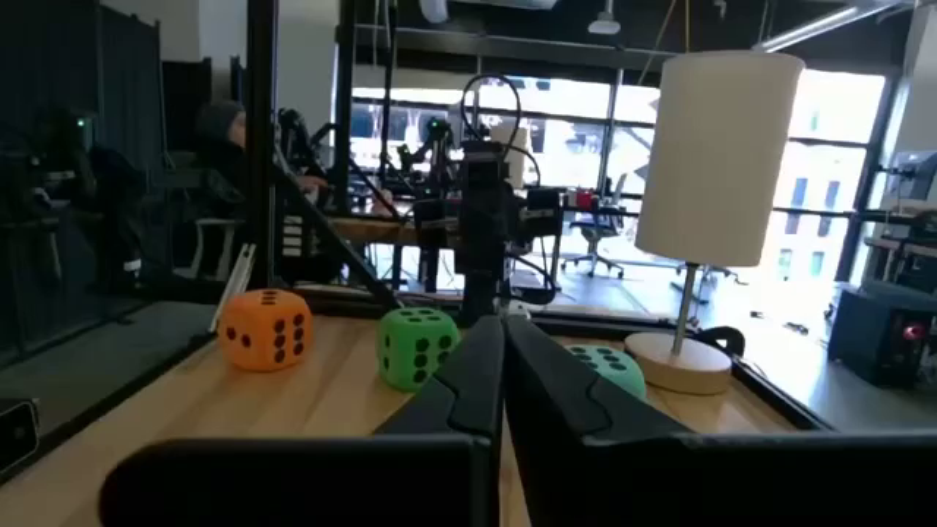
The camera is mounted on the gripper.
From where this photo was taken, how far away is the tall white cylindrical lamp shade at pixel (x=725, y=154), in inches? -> 21.2 in
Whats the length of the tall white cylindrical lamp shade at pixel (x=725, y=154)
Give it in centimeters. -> 23.8 cm
